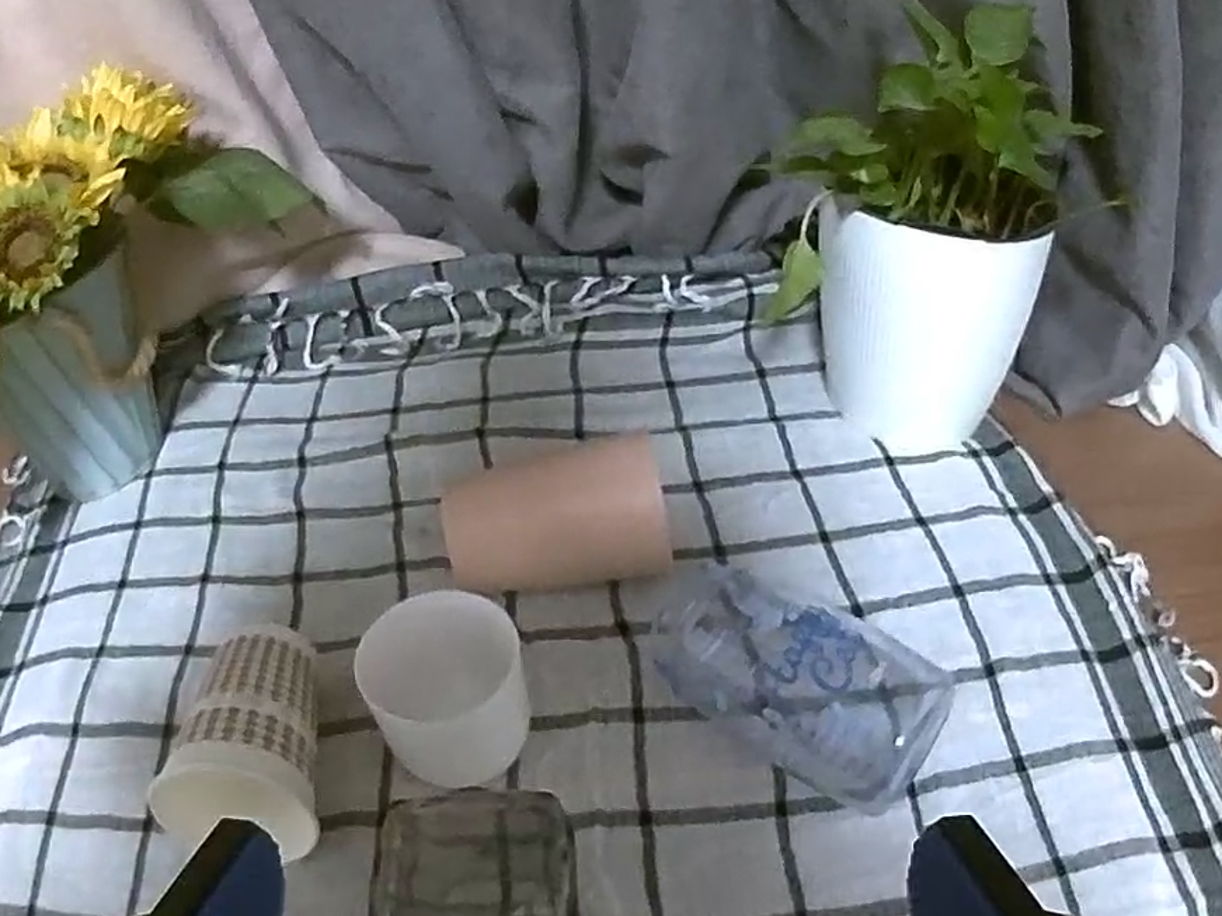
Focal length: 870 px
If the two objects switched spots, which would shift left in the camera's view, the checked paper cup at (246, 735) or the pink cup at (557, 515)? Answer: the pink cup
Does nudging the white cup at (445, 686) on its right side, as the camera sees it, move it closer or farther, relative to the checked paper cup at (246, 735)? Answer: closer
